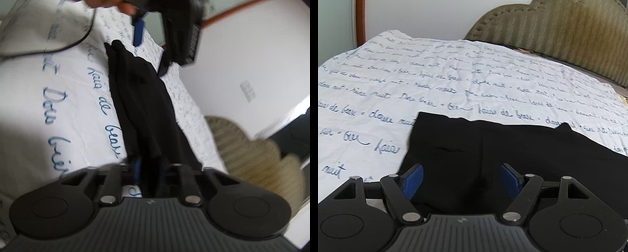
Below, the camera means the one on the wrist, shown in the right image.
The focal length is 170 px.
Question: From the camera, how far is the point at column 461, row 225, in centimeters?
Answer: approx. 5.3 cm

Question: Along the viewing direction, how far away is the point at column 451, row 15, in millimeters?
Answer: approx. 919 mm

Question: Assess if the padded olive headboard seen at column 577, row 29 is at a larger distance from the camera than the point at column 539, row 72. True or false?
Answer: true

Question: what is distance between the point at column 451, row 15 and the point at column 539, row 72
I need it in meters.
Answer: approx. 0.714 m

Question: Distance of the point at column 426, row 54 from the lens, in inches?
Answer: approx. 20.7 in

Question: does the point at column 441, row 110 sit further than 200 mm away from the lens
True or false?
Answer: true

